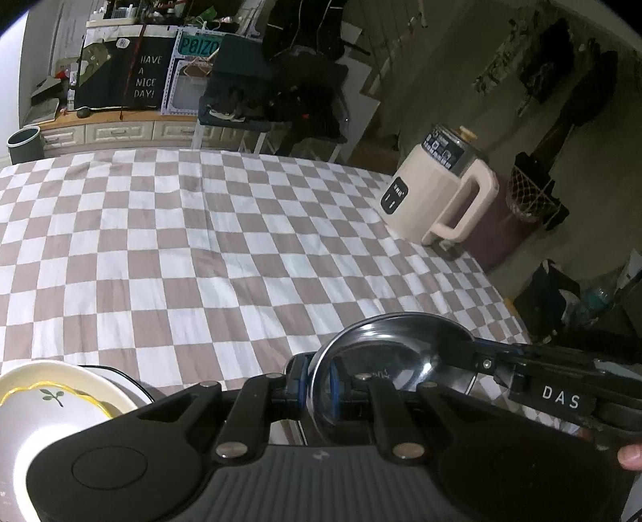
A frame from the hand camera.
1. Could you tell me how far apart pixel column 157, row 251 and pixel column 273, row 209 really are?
18.5 cm
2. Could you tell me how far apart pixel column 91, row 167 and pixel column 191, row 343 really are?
33.4 cm
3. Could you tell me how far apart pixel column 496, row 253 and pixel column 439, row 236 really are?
171.4 cm
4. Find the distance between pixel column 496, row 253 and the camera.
184.0 cm
